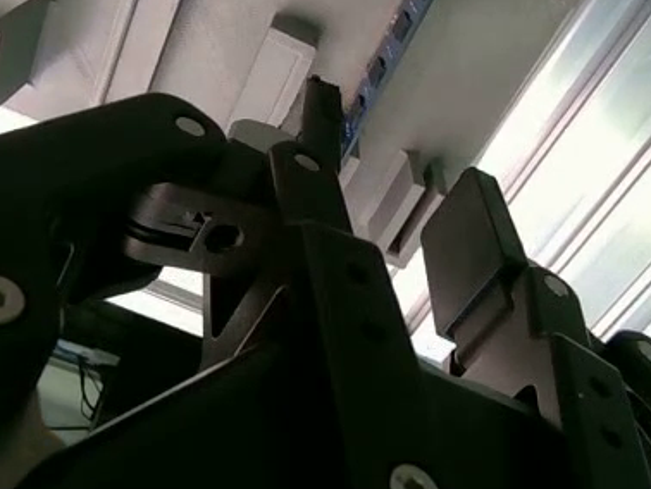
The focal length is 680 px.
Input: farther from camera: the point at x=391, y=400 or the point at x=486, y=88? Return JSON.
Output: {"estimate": "point at x=486, y=88"}
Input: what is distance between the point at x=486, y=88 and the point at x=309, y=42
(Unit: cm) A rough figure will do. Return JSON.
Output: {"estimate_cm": 7}
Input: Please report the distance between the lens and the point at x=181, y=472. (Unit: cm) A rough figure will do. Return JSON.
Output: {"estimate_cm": 6}
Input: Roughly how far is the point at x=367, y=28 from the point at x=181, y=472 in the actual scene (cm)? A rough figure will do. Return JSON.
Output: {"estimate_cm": 19}
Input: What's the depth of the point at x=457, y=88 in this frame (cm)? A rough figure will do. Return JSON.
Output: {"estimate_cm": 24}
